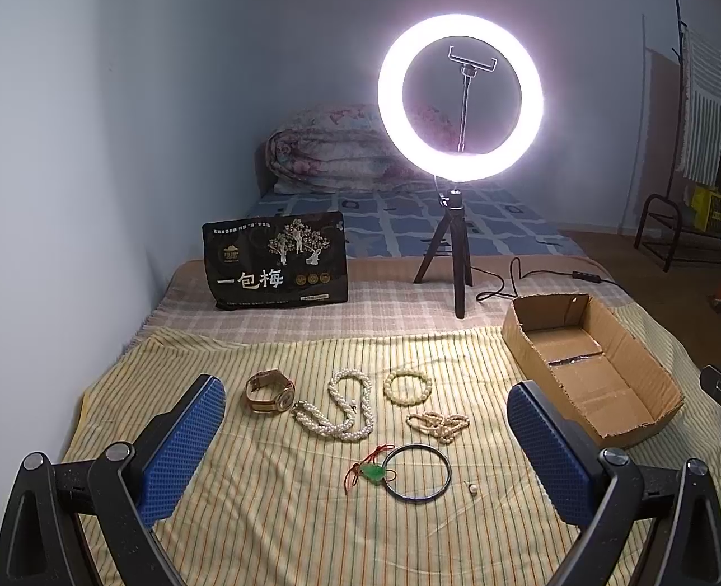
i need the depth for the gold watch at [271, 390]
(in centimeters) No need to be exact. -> 41 centimeters
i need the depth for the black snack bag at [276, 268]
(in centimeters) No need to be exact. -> 55 centimeters
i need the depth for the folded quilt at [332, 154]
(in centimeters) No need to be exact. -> 117 centimeters
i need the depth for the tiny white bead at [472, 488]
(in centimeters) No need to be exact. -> 29 centimeters
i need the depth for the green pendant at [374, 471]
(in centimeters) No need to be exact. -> 31 centimeters
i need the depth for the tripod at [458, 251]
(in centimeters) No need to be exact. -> 54 centimeters
